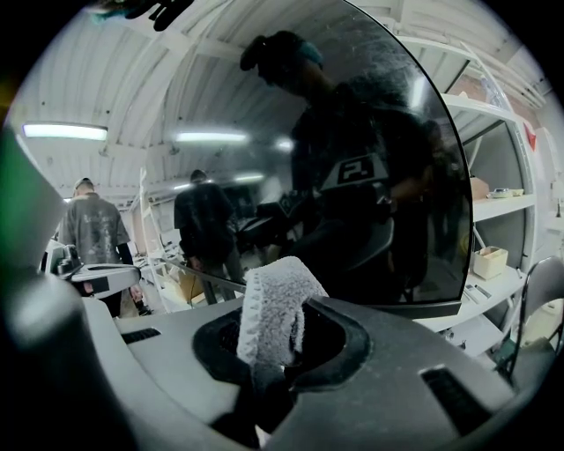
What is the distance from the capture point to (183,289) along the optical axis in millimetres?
887

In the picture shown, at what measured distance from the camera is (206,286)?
62.6 cm

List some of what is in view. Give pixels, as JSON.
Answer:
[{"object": "folded cloth", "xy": [271, 303]}]
